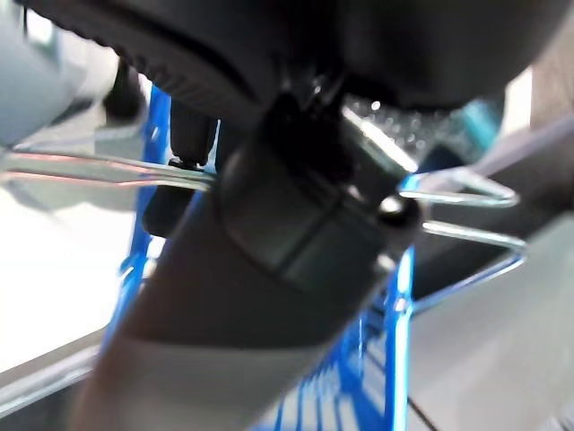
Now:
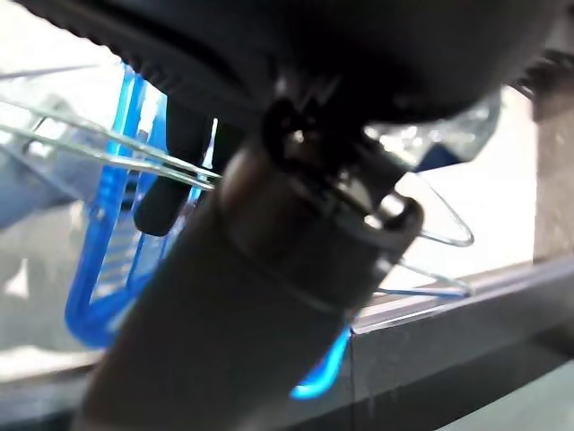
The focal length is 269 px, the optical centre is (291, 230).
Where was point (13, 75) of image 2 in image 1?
out of view
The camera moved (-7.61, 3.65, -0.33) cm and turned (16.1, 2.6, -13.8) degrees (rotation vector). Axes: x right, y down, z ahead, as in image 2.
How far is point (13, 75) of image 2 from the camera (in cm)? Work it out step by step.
Match in image 1: out of view, so can't triangulate
Estimated depth ≈ 37.1 cm
